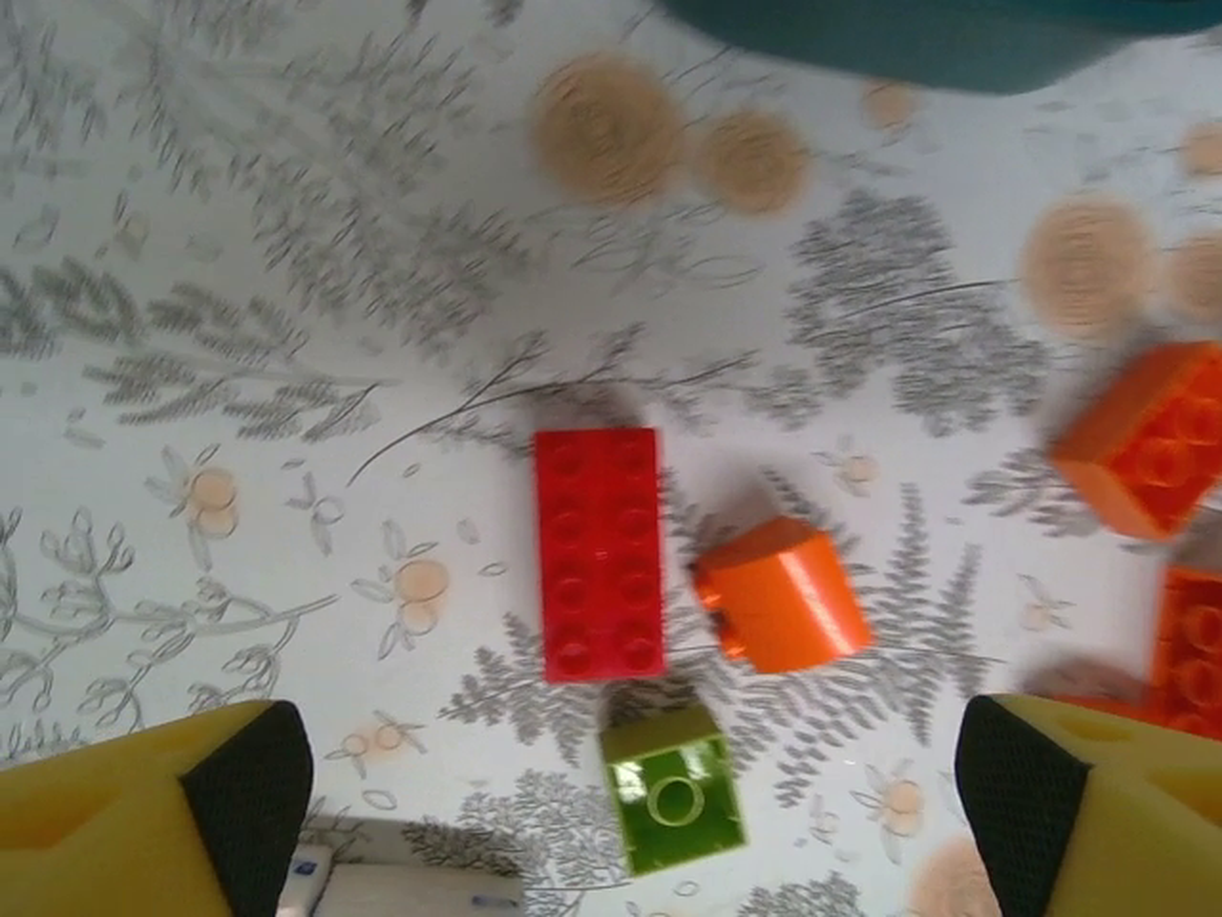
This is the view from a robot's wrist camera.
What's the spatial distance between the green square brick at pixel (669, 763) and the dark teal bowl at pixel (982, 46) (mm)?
186 mm

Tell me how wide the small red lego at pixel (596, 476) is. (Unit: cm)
2.9 cm

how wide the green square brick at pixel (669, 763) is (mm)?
31 mm

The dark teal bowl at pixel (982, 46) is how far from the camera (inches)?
6.6 in

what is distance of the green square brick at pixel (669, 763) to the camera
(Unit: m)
0.189 m

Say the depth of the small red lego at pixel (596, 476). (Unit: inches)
7.2 in

